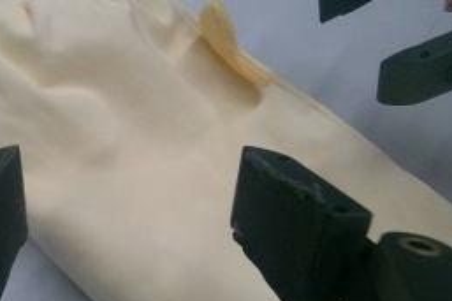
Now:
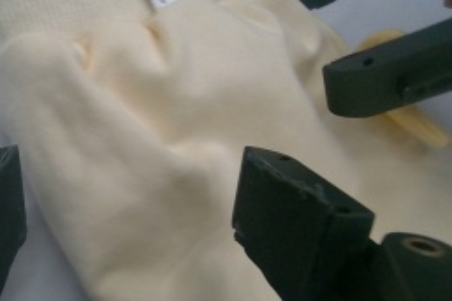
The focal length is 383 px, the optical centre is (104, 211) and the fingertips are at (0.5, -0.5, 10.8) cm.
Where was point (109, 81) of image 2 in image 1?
out of view
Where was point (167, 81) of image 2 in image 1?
[34, 41]
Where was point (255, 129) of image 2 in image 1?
[111, 78]
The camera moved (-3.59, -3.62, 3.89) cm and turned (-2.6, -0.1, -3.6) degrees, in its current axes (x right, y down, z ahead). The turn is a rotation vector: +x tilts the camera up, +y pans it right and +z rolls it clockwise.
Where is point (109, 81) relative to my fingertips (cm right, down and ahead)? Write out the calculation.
Same point in image 1: out of view, so can't triangulate
Depth ≈ 9.4 cm
Right of the camera = (x − centre x) × depth / focal length = (109 − 104) × 9.4 / 383 = 0.1 cm
Down from the camera = (y − centre y) × depth / focal length = (81 − 211) × 9.4 / 383 = -3.2 cm
From the fingertips = (right, down, depth) − fingertips = (0.1, -3.2, 9.4) − (0.5, -0.5, 10.8) = (-0.4, -2.7, -1.4) cm
Between the fingers? no
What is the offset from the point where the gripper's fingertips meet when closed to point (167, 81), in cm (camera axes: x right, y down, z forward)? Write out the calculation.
Same point in image 1: (34, 41)
Lens distortion: small
Without the rotation = (34, 41) rotated by (2.6, 0.1, 3.6) degrees = (45, 16)
Disparity in x = 45 − 167 = -122 px
Pixels from centre = 45 − 104 = -59 px
Depth = (focal length × move right − pixels from centre × move ahead) / disparity = (383 × (-3.59) − (-59) × 3.89) / (-122) = (-1374.97 − (-229.51)) / (-122) = -1145.46 / (-122) = 9.4 cm
Right of the camera = (x − centre x) × depth / focal length = (167 − 104) × 9.4 / 383 = 1.5 cm
Down from the camera = (y − centre y) × depth / focal length = (81 − 211) × 9.4 / 383 = -3.2 cm
From the fingertips = (right, down, depth) − fingertips = (1.5, -3.2, 9.4) − (0.5, -0.5, 10.8) = (1.0, -2.7, -1.4) cm
Between the fingers? no
